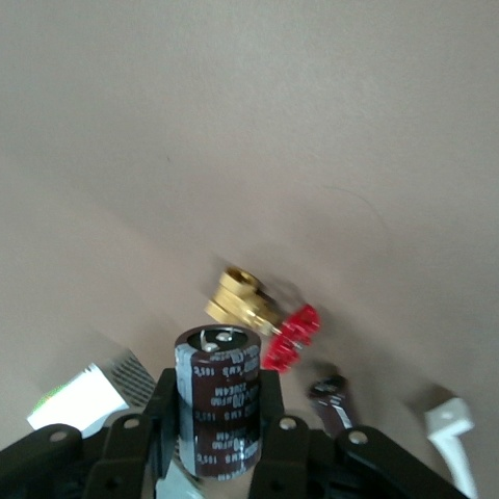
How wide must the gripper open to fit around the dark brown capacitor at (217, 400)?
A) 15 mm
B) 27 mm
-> B
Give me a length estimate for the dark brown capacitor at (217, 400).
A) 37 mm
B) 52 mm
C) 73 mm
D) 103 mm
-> B
